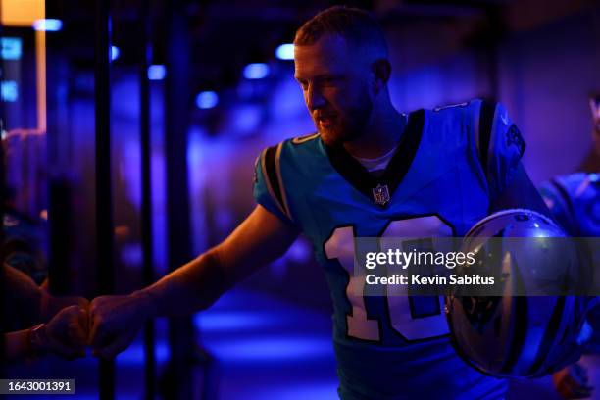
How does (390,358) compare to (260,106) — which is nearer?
(390,358)

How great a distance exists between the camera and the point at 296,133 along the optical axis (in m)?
8.98

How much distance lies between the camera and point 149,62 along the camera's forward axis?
2119 mm

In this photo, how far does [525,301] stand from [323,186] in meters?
0.56

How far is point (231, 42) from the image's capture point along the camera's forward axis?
9.95 meters

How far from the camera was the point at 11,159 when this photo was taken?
2186 mm

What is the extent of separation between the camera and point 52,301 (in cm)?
146

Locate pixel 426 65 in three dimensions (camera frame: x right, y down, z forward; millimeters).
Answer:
(1175, -1247, 6547)

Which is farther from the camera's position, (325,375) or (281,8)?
(281,8)

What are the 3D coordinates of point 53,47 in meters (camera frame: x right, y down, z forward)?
(-1.14, -0.70, 3.26)

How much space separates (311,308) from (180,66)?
528 cm

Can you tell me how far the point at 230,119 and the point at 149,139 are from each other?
36.9 feet

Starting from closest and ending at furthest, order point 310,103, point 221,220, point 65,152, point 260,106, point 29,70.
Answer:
point 310,103
point 29,70
point 65,152
point 260,106
point 221,220

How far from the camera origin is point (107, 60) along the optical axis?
1.38 meters

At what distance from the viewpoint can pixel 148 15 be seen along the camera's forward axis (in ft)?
7.45

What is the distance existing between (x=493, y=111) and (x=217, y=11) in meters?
6.05

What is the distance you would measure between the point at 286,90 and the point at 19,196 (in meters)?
7.55

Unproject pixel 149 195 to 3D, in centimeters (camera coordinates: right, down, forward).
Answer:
(-42, -1, 196)

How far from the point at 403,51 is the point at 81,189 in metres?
4.24

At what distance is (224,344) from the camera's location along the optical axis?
709 centimetres

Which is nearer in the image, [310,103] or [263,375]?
[310,103]

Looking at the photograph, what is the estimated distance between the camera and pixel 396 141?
1.53m

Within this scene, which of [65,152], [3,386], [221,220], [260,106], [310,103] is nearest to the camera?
[3,386]
